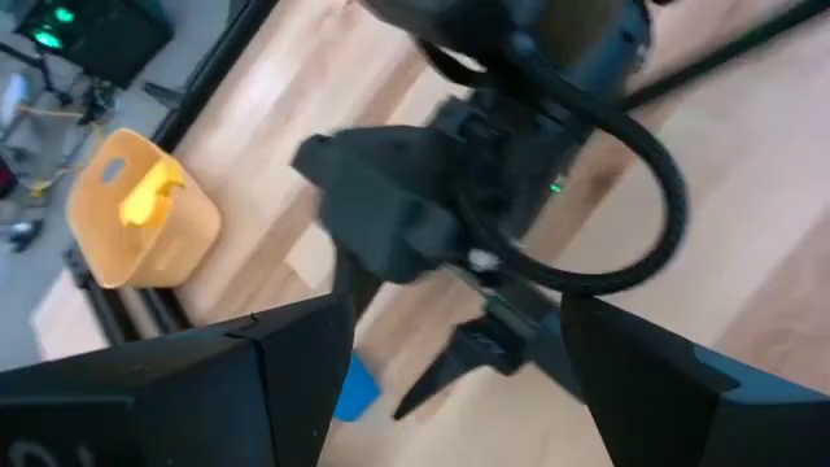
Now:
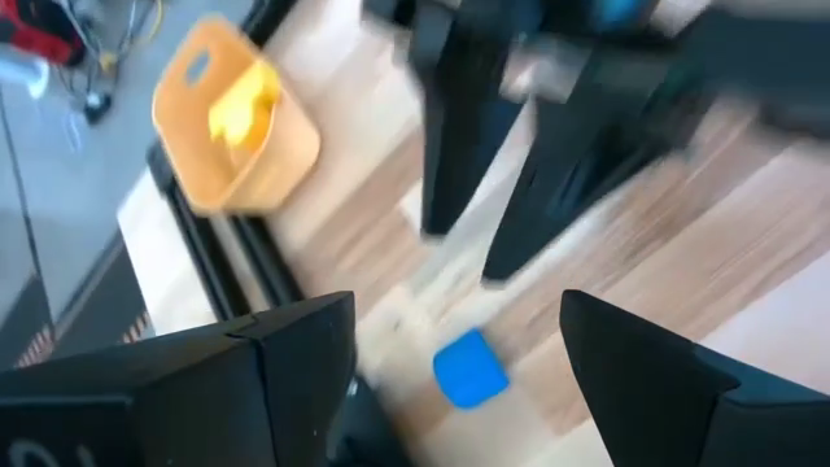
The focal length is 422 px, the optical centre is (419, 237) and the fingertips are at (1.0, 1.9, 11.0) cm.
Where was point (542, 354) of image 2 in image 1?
[403, 360]
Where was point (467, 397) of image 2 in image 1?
[349, 412]
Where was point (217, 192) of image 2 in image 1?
[125, 269]
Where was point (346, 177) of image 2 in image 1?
[244, 244]
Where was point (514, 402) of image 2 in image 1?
[386, 405]
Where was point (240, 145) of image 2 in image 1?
[145, 223]
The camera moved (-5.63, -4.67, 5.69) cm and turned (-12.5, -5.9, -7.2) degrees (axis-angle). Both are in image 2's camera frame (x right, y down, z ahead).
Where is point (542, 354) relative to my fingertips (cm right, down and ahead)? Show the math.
Same point in image 1: (403, 360)
Lens distortion: small
Without the rotation = (403, 360) rotated by (12.5, 5.9, 7.2) degrees = (437, 265)
Disparity in x = 437 - 542 = -105 px
Pixels from centre = 437 - 419 = 18 px
Depth = (focal length × move right - pixels from centre × move ahead) / disparity = (422 × (-5.63) - 18 × 5.69) / (-105) = (-2375.86 - 102.42) / (-105) = -2478.28 / (-105) = 23.6 cm
Right of the camera = (x - centre x) × depth / focal length = (542 - 419) × 23.6 / 422 = 6.9 cm
Down from the camera = (y - centre y) × depth / focal length = (354 - 237) × 23.6 / 422 = 6.5 cm
Offset = (right, down, depth) - fingertips = (6.9, 6.5, 23.6) - (1.0, 1.9, 11.0) = (5.9, 4.6, 12.6) cm
Between the fingers? no
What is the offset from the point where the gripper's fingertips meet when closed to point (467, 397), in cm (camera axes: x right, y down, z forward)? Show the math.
Same point in image 1: (349, 412)
Lens distortion: small
Without the rotation = (349, 412) rotated by (12.5, 5.9, 7.2) degrees = (382, 304)
Disparity in y = 304 - 397 = -93 px
Pixels from centre = 304 - 237 = 67 px
Depth = (focal length × move down - pixels from centre × move ahead) / disparity = (422 × (-4.67) - 67 × 5.69) / (-93) = (-1970.74 - 381.23) / (-93) = -2351.97 / (-93) = 25.3 cm
Right of the camera = (x - centre x) × depth / focal length = (467 - 419) × 25.3 / 422 = 2.9 cm
Down from the camera = (y - centre y) × depth / focal length = (397 - 237) × 25.3 / 422 = 9.6 cm
Offset = (right, down, depth) - fingertips = (2.9, 9.6, 25.3) - (1.0, 1.9, 11.0) = (1.9, 7.7, 14.3) cm
Between the fingers? no
